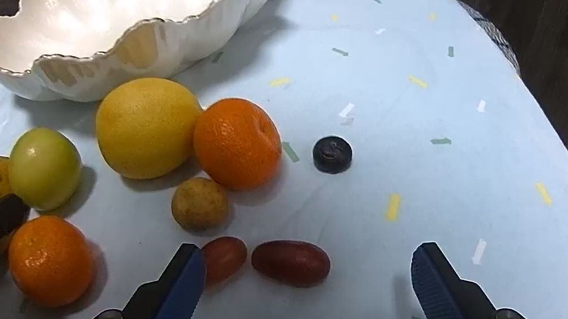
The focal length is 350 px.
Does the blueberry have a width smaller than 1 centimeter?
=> no
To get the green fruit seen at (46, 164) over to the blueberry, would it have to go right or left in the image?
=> right
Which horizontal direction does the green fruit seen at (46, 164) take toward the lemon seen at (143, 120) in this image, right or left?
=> right
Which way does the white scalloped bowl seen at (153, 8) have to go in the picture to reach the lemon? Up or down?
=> down
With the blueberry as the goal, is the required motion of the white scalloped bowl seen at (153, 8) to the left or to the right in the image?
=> right
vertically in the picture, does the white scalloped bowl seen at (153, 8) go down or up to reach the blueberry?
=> down
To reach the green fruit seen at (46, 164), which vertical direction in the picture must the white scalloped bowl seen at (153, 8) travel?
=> down
